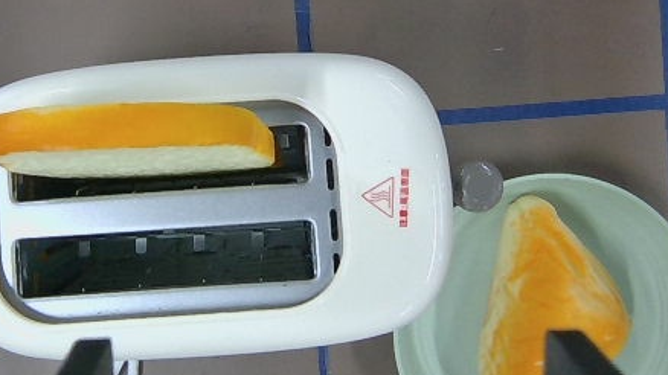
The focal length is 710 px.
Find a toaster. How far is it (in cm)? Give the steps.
Pixel: (314, 249)
Opposite edges: (189, 58), (208, 356)
Size in the image = √((208 − 189)² + (356 − 58)²) = 299 px
Real size ≈ 12.9 cm
Depth = focal length × real size ÷ size in the image = 710 × 12.9 ÷ 299 = 30.6 cm
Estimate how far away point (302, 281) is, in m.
0.305
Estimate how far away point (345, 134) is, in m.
0.303
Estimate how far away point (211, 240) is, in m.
0.330
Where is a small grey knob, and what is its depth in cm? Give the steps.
Pixel: (479, 177)
Opposite edges: (478, 162), (478, 211)
Size in the image = 211 − 162 = 49 px
Real size ≈ 2.2 cm
Depth = focal length × real size ÷ size in the image = 710 × 2.2 ÷ 49 = 31.9 cm
